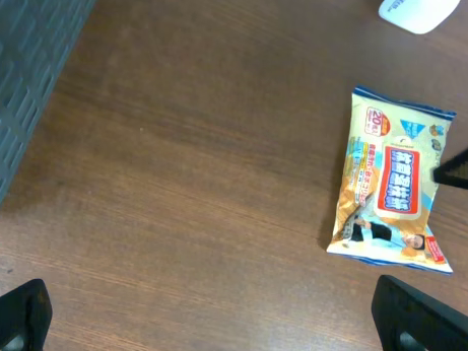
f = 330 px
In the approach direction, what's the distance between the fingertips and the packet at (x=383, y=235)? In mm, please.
243 millimetres
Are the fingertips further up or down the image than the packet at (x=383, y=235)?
Down
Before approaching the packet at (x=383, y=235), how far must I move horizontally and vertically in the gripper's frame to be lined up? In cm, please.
Right 19.8 centimetres / down 15.5 centimetres
